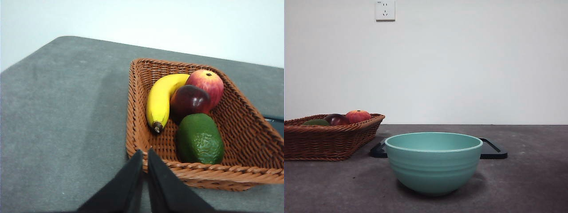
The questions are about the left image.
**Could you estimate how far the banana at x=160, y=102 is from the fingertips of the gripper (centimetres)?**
19.4

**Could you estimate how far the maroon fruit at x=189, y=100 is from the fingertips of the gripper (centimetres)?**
20.0

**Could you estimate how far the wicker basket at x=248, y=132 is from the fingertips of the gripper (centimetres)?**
22.7

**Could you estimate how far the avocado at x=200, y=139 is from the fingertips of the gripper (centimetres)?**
13.5

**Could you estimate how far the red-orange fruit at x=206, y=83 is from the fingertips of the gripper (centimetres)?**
25.4

